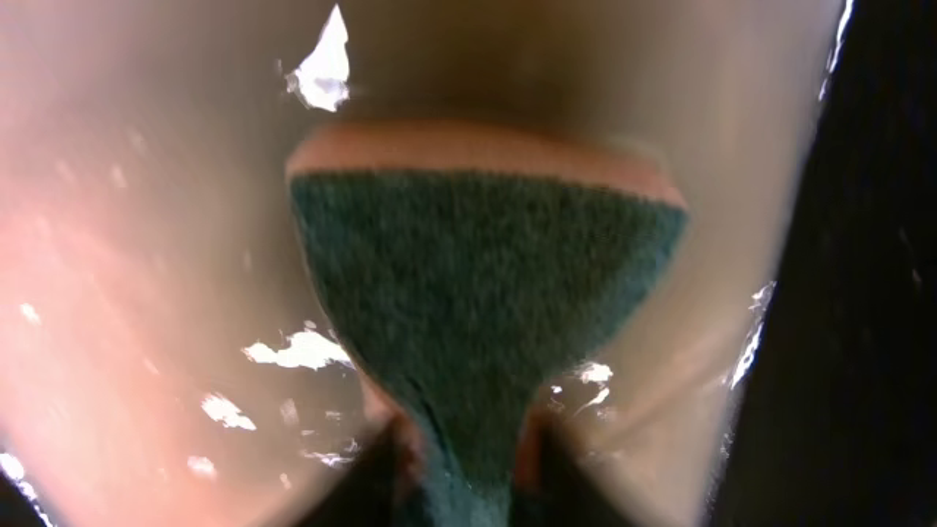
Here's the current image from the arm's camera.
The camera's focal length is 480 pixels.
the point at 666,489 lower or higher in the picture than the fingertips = lower
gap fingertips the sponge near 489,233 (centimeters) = 4.6
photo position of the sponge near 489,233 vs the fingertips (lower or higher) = higher
